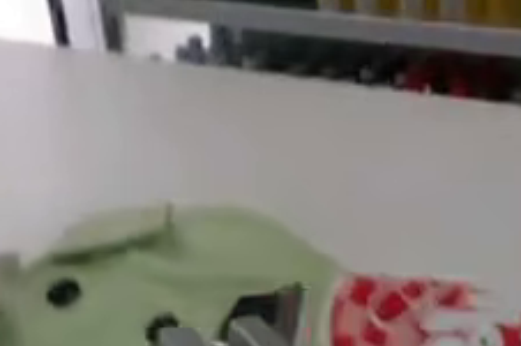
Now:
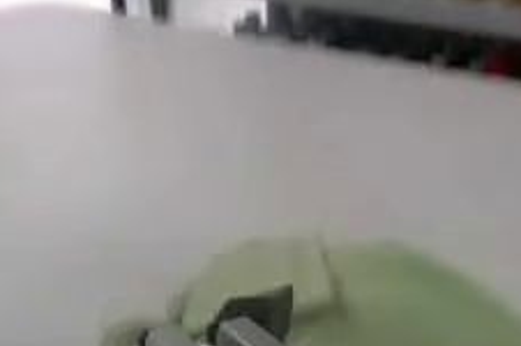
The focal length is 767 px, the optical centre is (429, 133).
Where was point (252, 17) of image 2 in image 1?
[195, 41]
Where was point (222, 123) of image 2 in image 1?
[123, 132]
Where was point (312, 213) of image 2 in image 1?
[187, 200]
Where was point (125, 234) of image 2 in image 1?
[25, 224]
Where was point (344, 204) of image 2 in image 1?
[216, 192]
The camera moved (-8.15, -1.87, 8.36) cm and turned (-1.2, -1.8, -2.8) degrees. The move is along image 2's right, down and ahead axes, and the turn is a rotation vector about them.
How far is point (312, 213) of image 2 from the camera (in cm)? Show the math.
In image 1: (187, 200)
Lens distortion: small
Without the rotation = (187, 200) rotated by (1.2, 1.8, 2.8) degrees = (211, 172)
Shift in x = 211 - 312 = -101 px
Pixels from centre = 211 - 429 = -218 px
Depth = (focal length · move right - pixels from centre · move ahead) / shift = (767 · (-8.15) - (-218) · 8.36) / (-101) = (-6251.05 - (-1822.48)) / (-101) = -4428.57 / (-101) = 43.8 cm
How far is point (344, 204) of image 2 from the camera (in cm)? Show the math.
In image 1: (216, 192)
Lens distortion: small
Without the rotation = (216, 192) rotated by (1.2, 1.8, 2.8) degrees = (240, 166)
Shift in x = 240 - 344 = -104 px
Pixels from centre = 240 - 429 = -189 px
Depth = (focal length · move right - pixels from centre · move ahead) / shift = (767 · (-8.15) - (-189) · 8.36) / (-104) = (-6251.05 - (-1580.04)) / (-104) = -4671.01 / (-104) = 44.9 cm
